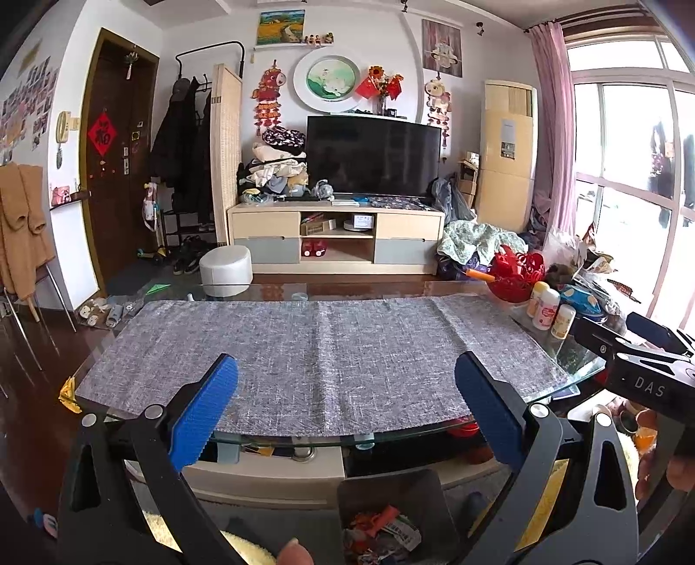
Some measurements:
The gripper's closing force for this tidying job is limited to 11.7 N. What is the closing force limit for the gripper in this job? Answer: The closing force is limited to 11.7 N.
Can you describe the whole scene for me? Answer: This is a lived-in living room seen from behind a black gripper with blue pads, facing a glass table covered by a cloth. Across the room are a television on a low cabinet, a dark door on the left and bright windows with a pink curtain on the right. Clothes, bottles and other household items are piled around the room.
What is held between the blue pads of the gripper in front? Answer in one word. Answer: Nothing
depth from camera for the surface at x=461, y=297 Answer: Looks like 0.74 metres.
Could you tell me how far apart the surface at x=404, y=53 and the grey woven cloth runner at x=322, y=348 really are? Answer: Straight line: 2.46 metres.
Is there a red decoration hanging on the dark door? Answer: Yes, a red diamond-shaped decoration hangs on the door.
